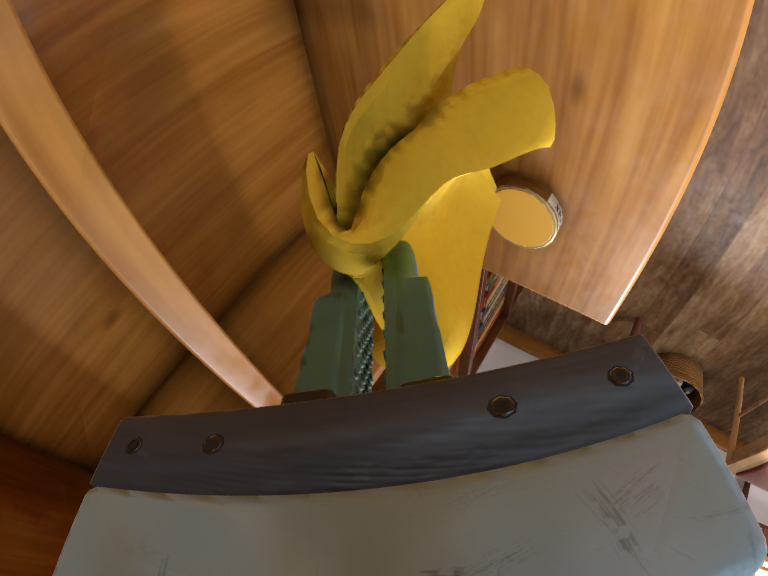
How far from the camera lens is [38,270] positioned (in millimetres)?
269

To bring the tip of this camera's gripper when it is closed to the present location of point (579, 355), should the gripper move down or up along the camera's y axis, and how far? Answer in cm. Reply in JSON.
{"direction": "down", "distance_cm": 1.9}

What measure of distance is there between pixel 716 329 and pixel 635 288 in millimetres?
417

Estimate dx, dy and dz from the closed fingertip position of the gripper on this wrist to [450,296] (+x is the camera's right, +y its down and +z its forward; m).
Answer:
(0.034, 0.012, 0.032)

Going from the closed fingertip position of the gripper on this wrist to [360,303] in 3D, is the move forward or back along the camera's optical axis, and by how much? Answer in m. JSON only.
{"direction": "back", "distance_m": 0.030}

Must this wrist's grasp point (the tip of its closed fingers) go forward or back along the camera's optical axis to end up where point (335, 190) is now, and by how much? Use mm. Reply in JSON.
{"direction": "back", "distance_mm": 40}

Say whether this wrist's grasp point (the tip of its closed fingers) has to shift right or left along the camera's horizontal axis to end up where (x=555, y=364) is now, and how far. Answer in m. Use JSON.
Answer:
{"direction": "right", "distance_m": 0.031}

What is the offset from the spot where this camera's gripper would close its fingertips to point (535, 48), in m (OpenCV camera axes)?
(0.133, -0.199, 0.129)

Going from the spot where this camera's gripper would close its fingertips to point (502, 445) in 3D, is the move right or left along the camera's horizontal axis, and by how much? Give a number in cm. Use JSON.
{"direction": "right", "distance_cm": 1.9}

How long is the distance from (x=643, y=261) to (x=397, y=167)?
0.386m

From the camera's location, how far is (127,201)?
330 millimetres

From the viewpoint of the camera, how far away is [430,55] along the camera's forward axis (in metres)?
0.113

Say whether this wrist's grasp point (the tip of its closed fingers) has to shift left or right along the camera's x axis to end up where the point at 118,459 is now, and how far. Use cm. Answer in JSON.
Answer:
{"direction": "left", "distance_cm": 5.1}

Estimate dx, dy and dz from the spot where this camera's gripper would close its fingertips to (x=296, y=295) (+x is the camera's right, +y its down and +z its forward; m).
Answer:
(-0.114, 0.018, 0.365)

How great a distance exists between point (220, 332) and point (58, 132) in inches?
5.49

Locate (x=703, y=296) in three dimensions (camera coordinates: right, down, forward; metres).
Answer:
(1.225, 0.033, 1.172)

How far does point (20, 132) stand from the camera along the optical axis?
82 mm

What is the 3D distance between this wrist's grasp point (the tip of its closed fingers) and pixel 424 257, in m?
0.032

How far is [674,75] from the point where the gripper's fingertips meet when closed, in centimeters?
28.8

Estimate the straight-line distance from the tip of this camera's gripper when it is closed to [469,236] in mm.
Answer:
73
